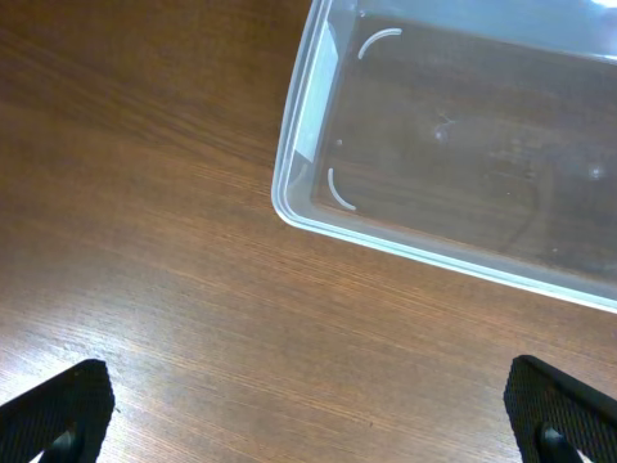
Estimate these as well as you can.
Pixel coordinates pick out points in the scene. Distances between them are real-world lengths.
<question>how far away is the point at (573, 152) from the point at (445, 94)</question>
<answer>About 107 mm</answer>
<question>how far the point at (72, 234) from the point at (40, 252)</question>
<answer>About 36 mm</answer>
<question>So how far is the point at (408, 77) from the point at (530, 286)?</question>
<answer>About 190 mm</answer>
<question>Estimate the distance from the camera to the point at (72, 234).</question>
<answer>About 373 mm</answer>
